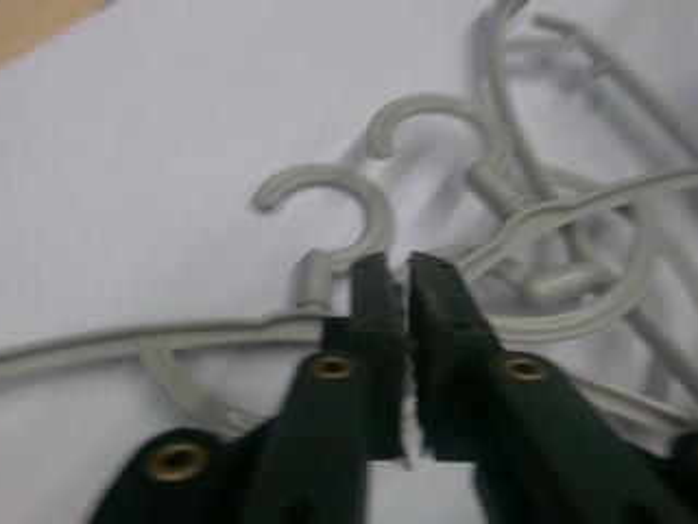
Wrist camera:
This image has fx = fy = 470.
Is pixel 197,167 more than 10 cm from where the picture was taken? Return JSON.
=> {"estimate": true}
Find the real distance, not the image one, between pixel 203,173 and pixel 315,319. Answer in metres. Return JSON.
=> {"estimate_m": 0.101}
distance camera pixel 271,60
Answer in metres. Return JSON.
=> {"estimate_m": 0.282}
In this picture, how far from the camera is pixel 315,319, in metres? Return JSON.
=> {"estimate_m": 0.180}
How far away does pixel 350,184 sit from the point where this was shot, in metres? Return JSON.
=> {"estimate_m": 0.228}
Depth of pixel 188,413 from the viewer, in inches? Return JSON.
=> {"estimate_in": 6.2}
